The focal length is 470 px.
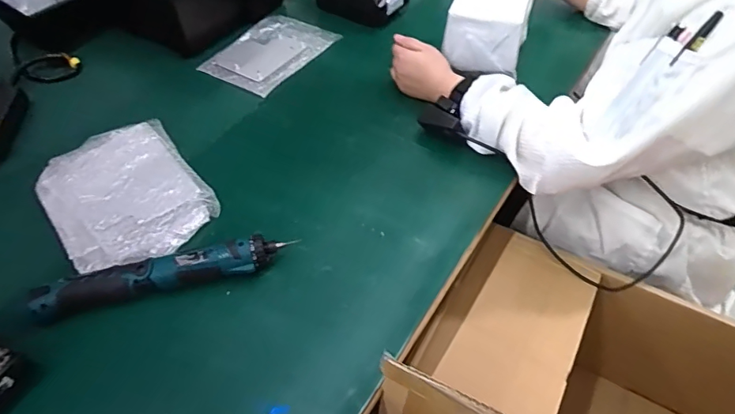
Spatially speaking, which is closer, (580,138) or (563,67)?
(580,138)

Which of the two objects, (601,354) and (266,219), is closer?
(266,219)

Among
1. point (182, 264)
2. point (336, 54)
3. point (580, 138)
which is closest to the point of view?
point (182, 264)

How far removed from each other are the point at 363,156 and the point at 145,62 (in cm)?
44.1

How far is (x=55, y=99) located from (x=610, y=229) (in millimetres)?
879

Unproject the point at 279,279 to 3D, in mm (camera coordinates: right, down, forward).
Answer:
(-102, 83, 539)

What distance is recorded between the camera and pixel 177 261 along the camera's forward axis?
511mm

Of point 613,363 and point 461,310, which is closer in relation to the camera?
point 461,310

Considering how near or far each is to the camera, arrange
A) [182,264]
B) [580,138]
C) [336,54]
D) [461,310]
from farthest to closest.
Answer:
[336,54], [461,310], [580,138], [182,264]

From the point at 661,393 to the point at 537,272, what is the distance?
387 mm

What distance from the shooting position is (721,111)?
1.597 feet

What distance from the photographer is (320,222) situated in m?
0.594

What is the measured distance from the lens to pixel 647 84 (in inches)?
19.76

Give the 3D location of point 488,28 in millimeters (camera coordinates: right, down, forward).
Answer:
(173, -254, 667)

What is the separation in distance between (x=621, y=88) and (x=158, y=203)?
0.563 meters

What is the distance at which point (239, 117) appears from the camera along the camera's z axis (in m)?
0.727

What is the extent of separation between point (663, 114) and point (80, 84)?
84.4cm

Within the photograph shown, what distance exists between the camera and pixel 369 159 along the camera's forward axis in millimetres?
670

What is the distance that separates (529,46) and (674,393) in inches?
25.99

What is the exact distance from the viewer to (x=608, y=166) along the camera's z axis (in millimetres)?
538

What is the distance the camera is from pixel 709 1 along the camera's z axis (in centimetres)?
46.4

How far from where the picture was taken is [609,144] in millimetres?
536

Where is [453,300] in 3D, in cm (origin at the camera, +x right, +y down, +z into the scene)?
(11.7, 12.8, 63.8)
